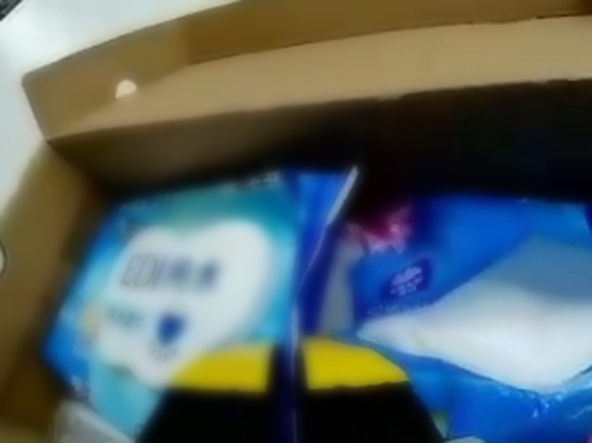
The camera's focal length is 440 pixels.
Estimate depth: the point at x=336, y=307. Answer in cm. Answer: Estimated at 14.3 centimetres.
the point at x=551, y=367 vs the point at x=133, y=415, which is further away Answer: The point at x=133, y=415 is more distant.
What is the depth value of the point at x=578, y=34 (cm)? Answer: Estimated at 14.9 centimetres.
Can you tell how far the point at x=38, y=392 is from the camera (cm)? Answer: That's 19.5 centimetres.
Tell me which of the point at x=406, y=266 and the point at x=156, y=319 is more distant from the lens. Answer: The point at x=156, y=319 is farther.
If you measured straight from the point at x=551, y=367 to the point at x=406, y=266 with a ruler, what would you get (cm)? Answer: I'd say 5.6 centimetres.
